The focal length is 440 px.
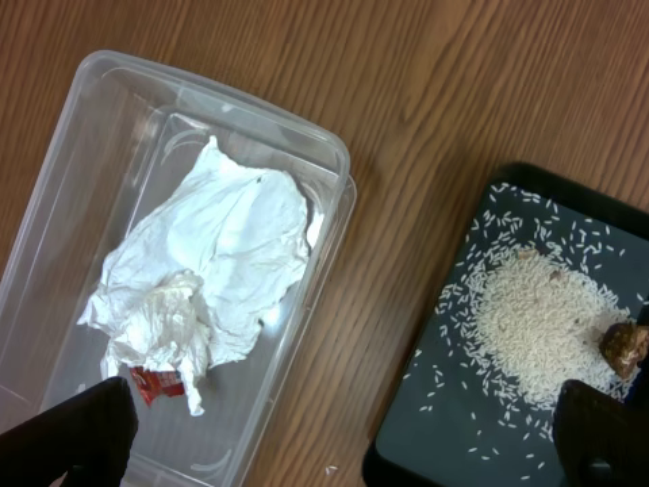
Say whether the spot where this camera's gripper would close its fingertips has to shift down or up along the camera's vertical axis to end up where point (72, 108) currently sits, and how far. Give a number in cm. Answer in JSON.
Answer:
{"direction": "up", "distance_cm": 12.2}

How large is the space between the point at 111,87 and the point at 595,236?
379 mm

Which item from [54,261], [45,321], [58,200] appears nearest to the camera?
[58,200]

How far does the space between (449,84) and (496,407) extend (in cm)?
26.7

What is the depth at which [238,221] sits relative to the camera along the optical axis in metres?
0.366

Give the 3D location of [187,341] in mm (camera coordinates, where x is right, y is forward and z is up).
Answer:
(-106, 343, -76)

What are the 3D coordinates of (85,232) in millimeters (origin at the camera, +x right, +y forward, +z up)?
(-196, 368, 9)

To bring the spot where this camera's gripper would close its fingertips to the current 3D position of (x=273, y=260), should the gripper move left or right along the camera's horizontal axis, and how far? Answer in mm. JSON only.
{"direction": "left", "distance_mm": 45}

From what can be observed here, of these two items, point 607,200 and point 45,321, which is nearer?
point 607,200

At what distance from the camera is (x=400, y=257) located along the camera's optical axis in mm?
364

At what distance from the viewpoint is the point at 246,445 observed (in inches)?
15.01

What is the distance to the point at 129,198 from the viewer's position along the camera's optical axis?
0.386 metres

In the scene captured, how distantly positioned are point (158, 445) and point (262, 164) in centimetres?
26.4

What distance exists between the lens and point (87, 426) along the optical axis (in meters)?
0.080

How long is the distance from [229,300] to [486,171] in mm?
237

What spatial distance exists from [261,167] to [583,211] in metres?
0.261

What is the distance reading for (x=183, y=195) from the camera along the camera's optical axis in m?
0.364

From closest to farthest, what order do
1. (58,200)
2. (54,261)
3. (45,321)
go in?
(58,200) < (54,261) < (45,321)

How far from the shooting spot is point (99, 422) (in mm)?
84

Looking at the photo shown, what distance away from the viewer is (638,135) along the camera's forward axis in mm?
336

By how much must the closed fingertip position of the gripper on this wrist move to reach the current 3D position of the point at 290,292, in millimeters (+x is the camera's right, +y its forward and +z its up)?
(-32, 267, -6)

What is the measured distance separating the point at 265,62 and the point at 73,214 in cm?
19.5

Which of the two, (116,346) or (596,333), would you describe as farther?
(596,333)

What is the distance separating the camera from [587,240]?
338 mm

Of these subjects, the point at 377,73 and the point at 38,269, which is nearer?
the point at 38,269

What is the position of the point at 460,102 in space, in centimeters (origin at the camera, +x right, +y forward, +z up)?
(11.2, 35.5, 11.6)

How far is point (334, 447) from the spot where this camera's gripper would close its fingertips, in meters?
0.312
